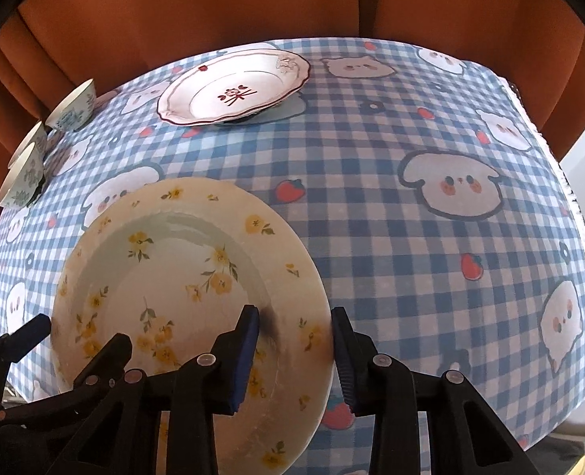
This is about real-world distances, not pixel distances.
Operator: How far apart, point to point, are point x=234, y=360 and point x=472, y=83? A rough figure will do.
Robot: roughly 497 millimetres
Operator: How far apart, point to point, are point x=225, y=56 and point x=281, y=250? A rough figure will do.
Robot: roughly 312 millimetres
Operator: How far apart, point to point, are point x=202, y=367 and point x=301, y=296? A rough figure will do.
Robot: roughly 57 millimetres
Operator: How far is point x=230, y=438 from me, looking through this camera? A rough figure will do.
Robot: roughly 95 millimetres
Operator: Guess how far point x=472, y=83 is from the lens. A rough figure will do.
Robot: roughly 276 millimetres
Operator: Which has the larger distance to the camera, point x=225, y=56 or point x=234, y=360?
Robot: point x=225, y=56
Operator: Tell me how far into the scene point x=301, y=296 sits, measured from the camera. A rough figure will do.
Robot: roughly 112 millimetres
